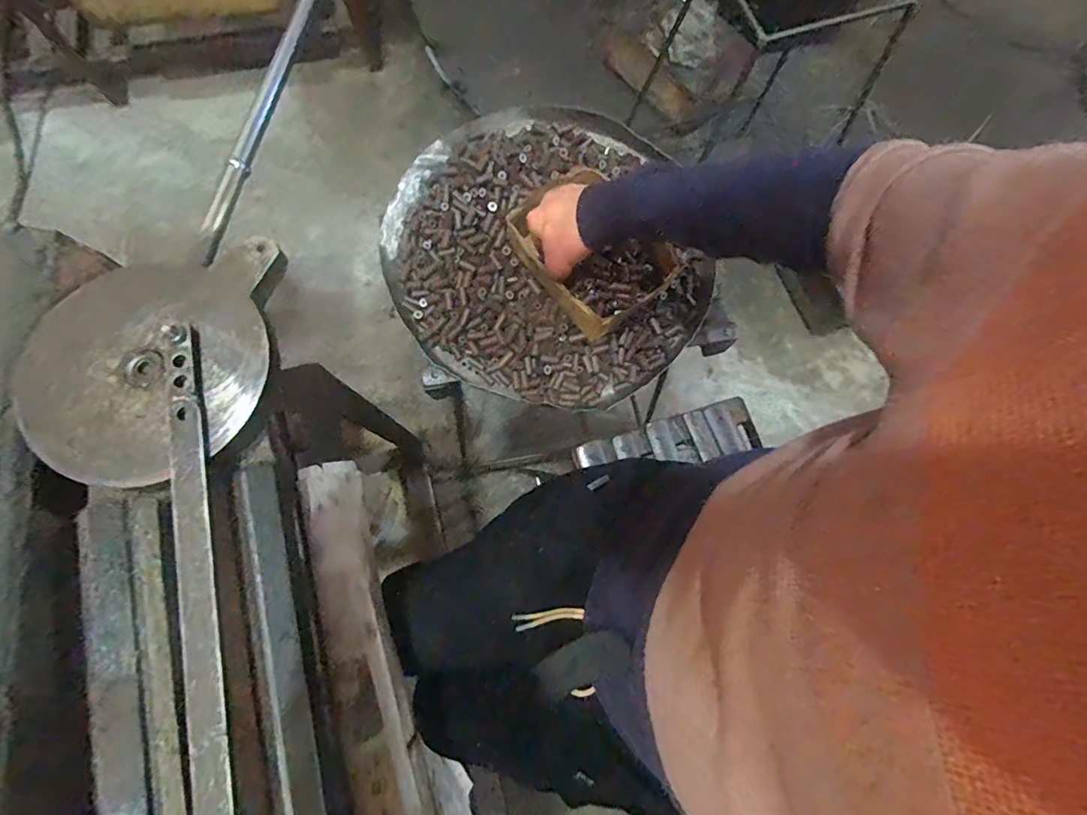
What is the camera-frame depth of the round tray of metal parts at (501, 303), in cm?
60.6
